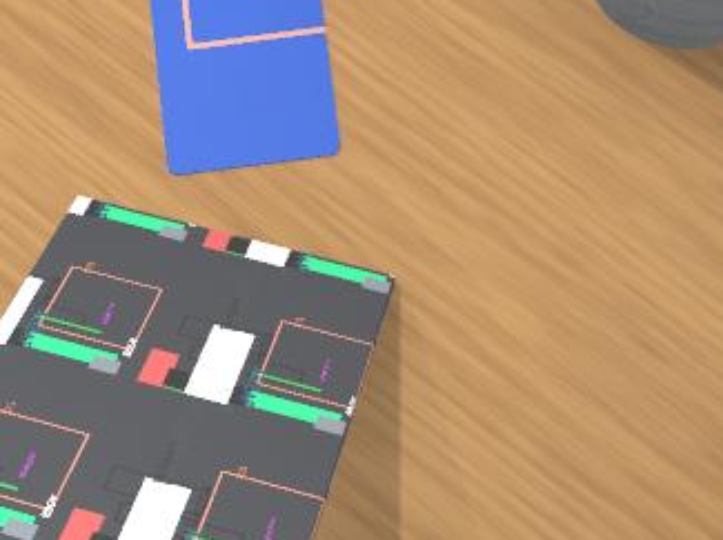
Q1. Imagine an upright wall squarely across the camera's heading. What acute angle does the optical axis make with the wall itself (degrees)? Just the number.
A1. 14

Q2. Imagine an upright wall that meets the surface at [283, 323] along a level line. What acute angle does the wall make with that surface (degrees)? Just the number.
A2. 52

